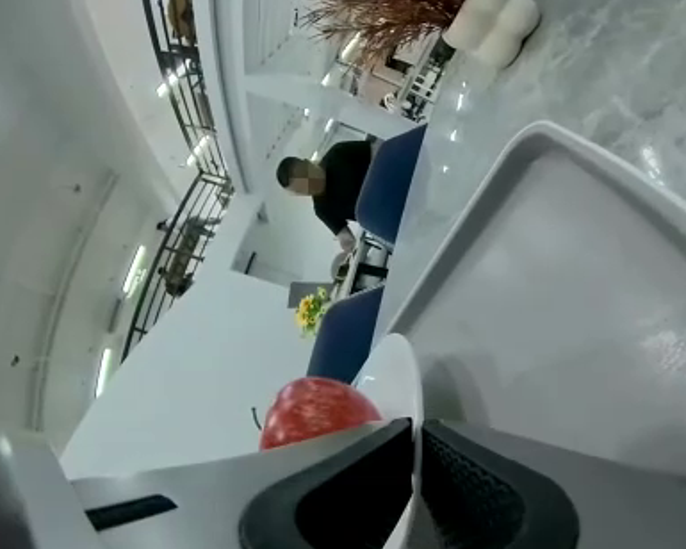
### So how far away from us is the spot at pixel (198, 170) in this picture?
Around 4.84 m

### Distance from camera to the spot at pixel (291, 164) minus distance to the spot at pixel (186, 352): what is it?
Around -1.28 m

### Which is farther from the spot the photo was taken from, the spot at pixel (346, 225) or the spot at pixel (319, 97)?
The spot at pixel (319, 97)

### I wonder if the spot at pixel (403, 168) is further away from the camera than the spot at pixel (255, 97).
No

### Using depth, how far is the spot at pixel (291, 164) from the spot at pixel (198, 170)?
Around 4.45 m

